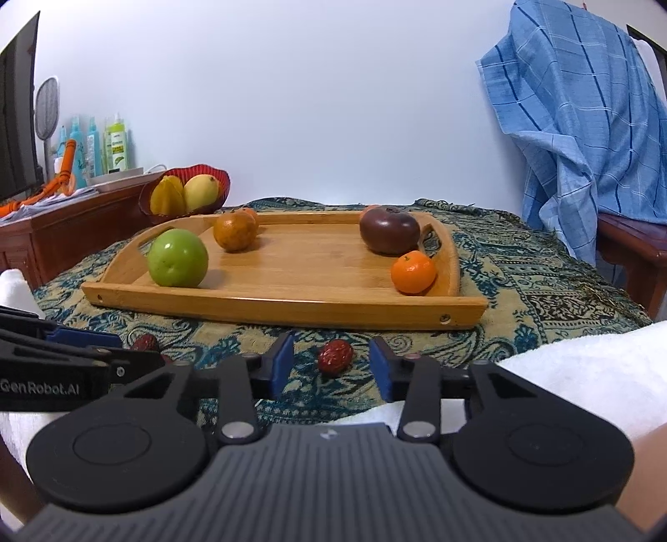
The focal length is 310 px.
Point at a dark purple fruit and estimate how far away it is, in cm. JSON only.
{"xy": [390, 230], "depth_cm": 31.0}
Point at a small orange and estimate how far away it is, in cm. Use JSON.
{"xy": [413, 272], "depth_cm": 23.7}
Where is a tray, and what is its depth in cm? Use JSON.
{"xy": [309, 272], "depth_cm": 29.9}
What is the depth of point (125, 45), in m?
0.68
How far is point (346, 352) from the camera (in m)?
0.19
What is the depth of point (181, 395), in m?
0.07
